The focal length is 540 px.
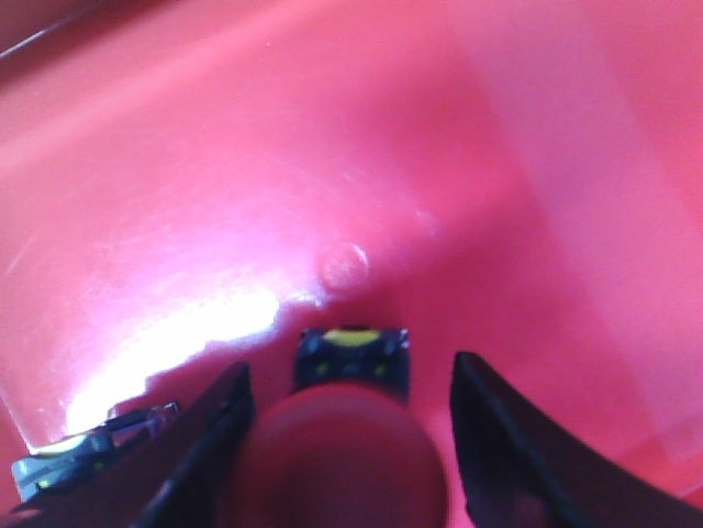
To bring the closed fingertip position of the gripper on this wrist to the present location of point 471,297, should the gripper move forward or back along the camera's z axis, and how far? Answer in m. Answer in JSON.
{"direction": "forward", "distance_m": 0.048}

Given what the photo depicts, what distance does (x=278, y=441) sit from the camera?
0.294ft

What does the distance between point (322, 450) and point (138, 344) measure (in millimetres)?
98

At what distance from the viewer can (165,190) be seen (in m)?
0.167

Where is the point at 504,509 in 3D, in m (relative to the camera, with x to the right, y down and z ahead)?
(0.023, 0.038, 0.081)

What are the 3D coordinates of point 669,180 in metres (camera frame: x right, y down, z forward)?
(0.096, -0.021, 0.164)

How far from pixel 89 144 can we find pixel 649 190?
0.170 meters

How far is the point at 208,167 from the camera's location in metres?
0.166

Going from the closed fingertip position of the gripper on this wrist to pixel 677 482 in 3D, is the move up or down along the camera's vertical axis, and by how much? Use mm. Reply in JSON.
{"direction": "down", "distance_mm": 37}

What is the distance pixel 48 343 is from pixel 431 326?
0.117 m

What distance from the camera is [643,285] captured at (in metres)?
0.164

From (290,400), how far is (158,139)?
10.6 centimetres

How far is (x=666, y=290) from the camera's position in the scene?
16.4cm

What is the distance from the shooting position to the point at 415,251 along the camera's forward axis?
0.541ft

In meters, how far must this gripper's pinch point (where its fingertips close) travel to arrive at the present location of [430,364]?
0.053

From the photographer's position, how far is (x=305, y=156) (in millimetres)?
166

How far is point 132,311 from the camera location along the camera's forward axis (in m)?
0.166

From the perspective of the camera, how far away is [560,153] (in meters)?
0.164

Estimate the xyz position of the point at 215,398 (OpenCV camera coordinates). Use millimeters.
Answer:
(-23, 25, 94)

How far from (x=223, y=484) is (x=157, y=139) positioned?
114 millimetres

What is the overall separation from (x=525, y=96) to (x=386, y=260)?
65mm

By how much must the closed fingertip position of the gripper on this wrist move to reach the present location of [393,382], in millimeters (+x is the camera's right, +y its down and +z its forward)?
(8, -1, 11)
